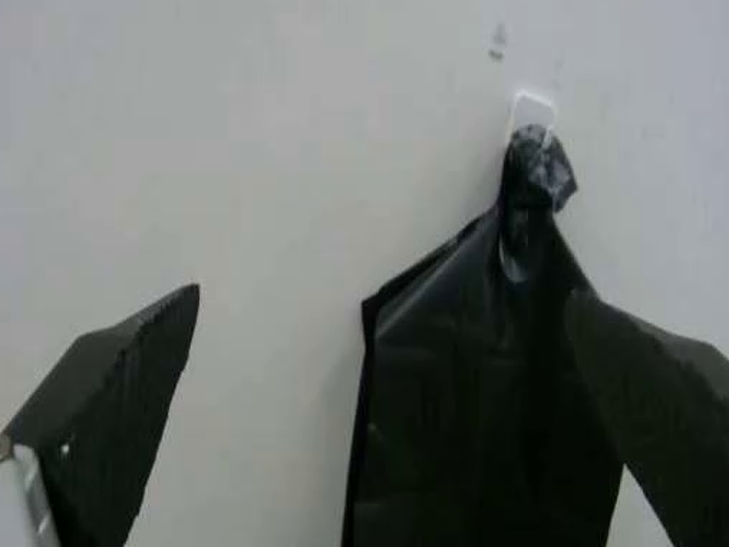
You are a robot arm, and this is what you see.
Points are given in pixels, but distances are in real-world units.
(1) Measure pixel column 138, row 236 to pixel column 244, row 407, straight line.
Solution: 16.2 cm
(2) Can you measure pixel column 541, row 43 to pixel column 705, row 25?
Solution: 20.4 cm
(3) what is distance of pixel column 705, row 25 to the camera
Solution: 54.9 cm
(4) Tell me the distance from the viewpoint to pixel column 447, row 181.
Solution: 49.4 cm
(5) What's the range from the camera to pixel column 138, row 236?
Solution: 42.6 cm
